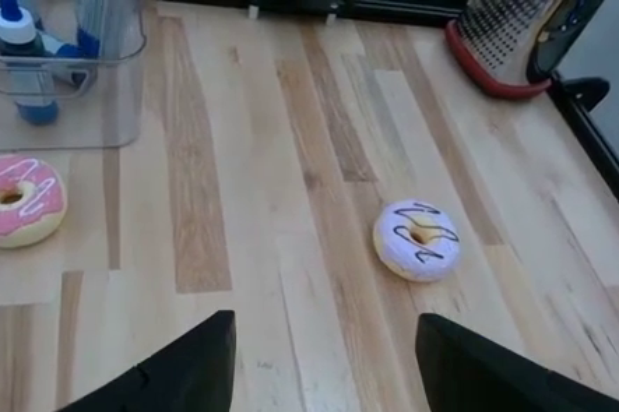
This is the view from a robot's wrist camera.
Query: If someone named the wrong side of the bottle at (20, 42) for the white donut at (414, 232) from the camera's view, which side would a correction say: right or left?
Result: right
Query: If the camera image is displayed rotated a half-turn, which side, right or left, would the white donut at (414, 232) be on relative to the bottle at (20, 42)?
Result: left
